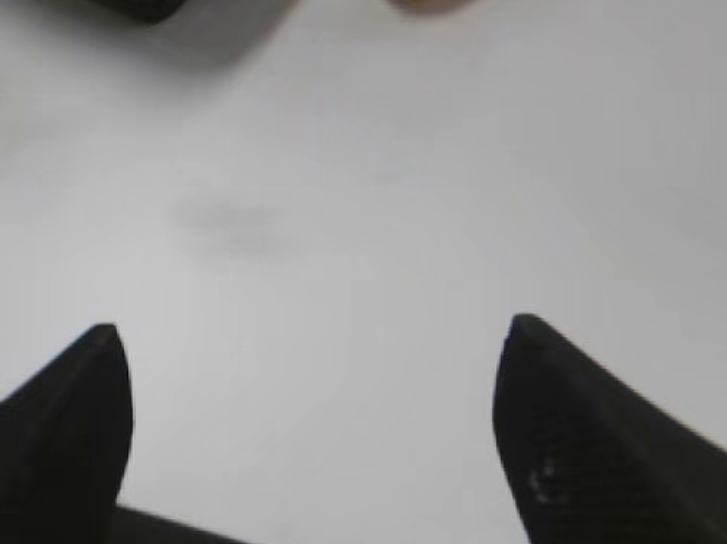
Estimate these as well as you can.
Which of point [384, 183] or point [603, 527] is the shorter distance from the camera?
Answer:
point [603, 527]
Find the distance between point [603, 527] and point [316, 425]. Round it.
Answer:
9 in
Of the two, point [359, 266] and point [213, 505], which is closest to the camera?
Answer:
point [213, 505]
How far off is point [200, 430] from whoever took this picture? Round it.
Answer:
12 in
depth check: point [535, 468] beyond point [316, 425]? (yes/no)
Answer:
no
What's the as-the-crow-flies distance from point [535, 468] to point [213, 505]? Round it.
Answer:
9 in
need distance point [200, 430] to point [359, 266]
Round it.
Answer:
4 in
